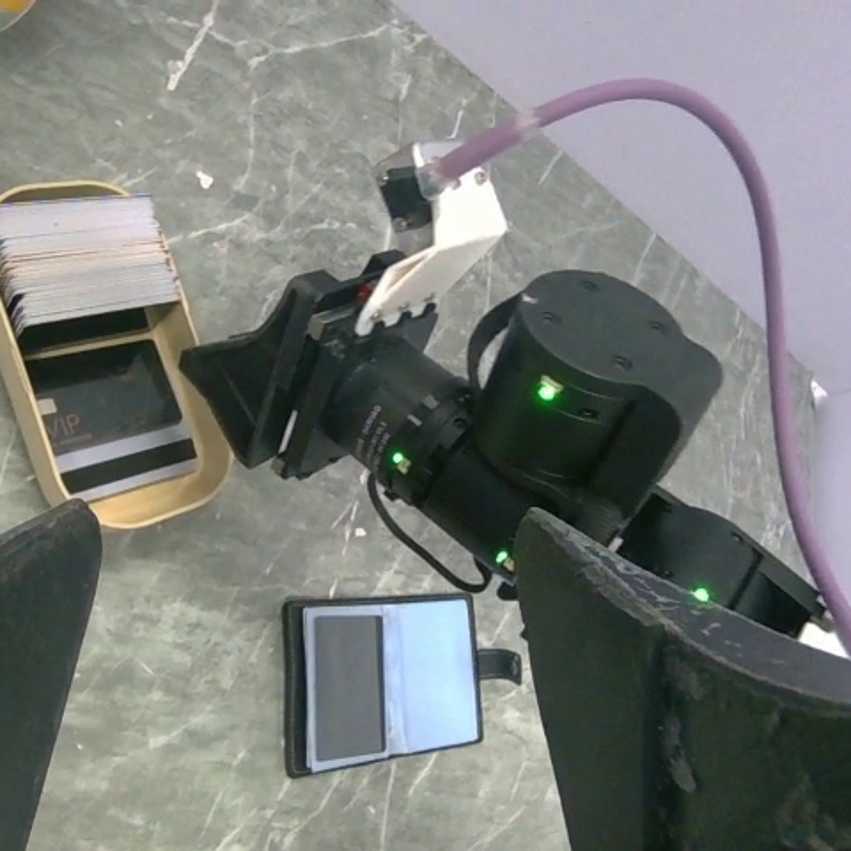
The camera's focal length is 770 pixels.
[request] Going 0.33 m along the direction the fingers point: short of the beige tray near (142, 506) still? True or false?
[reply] False
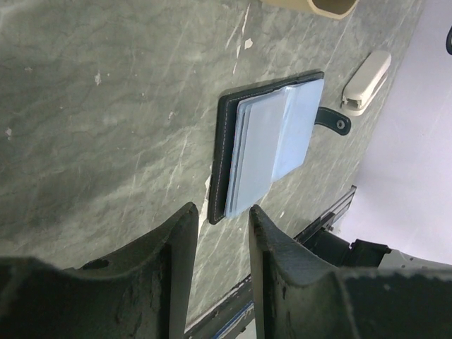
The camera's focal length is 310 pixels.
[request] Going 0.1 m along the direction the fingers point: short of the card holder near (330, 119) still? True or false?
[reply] True
